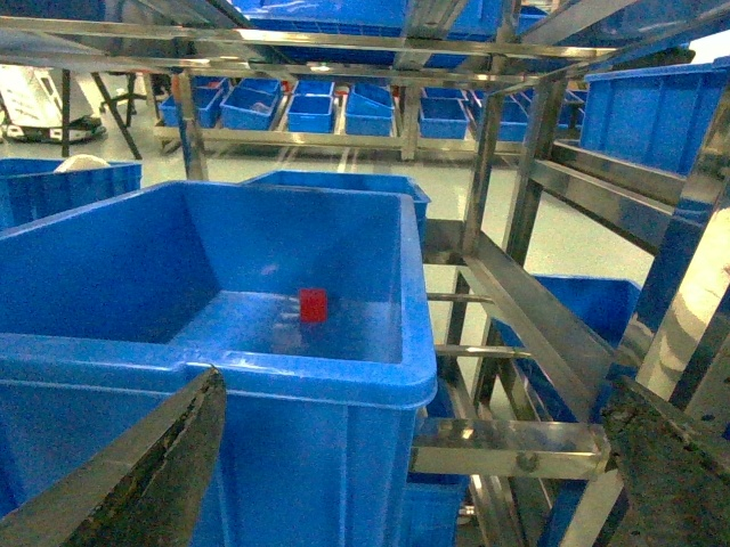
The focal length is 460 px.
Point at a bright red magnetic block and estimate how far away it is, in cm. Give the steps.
Pixel: (313, 299)
Edge pixels: (313, 288), (313, 321)
Size in the image = 321 - 288 = 33 px
True size ≈ 4.6 cm
Distance = focal length · true size / size in the image = 460 · 4.6 / 33 = 64.1 cm
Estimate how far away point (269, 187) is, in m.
0.667
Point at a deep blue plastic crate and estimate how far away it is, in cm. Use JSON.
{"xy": [647, 114], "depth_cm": 81.2}
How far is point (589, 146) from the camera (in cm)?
102.6
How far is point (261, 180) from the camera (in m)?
0.936
